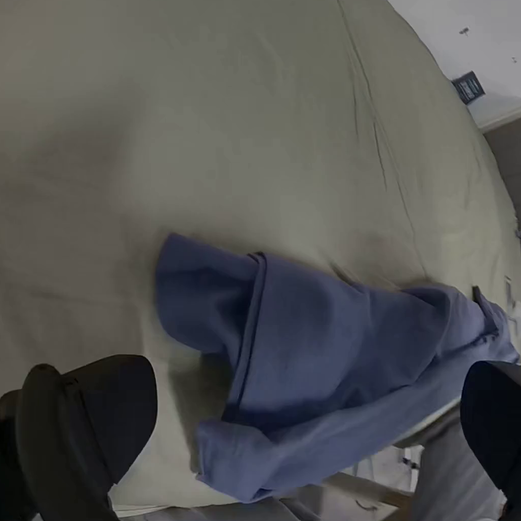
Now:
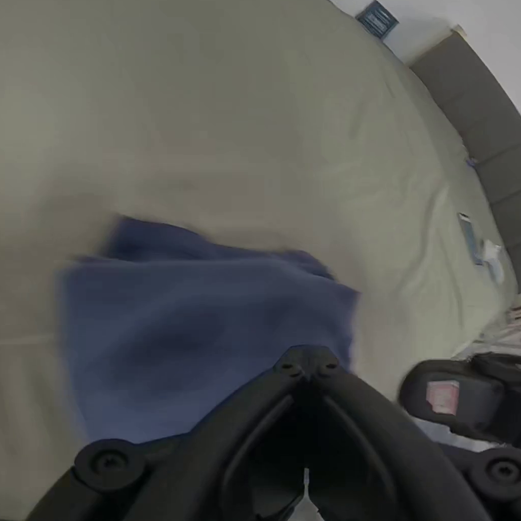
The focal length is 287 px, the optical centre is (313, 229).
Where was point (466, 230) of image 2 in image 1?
[507, 290]
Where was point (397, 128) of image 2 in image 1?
[481, 200]
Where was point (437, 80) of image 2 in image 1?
[505, 152]
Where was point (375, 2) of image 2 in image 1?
[472, 73]
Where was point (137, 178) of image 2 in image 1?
[400, 230]
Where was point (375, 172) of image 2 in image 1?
[473, 238]
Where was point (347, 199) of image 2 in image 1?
[464, 259]
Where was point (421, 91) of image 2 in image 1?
[491, 161]
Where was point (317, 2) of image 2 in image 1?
[434, 66]
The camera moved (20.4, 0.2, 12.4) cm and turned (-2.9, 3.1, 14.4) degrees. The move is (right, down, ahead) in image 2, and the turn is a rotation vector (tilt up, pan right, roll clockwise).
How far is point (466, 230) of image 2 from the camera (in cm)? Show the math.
In image 1: (507, 290)
Lens distortion: too large to triangulate
Depth by eye ≈ 68.9 cm
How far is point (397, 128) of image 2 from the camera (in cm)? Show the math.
In image 1: (481, 200)
Lens distortion: too large to triangulate
Depth by eye ≈ 61.0 cm
